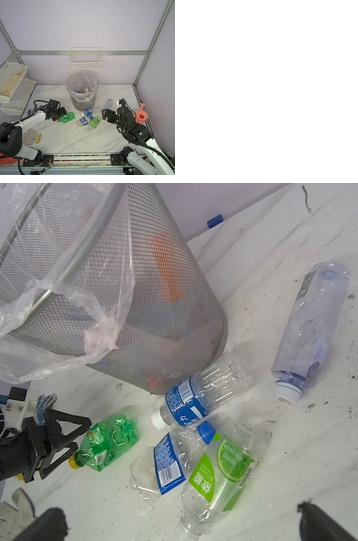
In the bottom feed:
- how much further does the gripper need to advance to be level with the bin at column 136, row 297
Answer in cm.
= 20.3
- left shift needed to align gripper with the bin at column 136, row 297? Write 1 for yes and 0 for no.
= 1
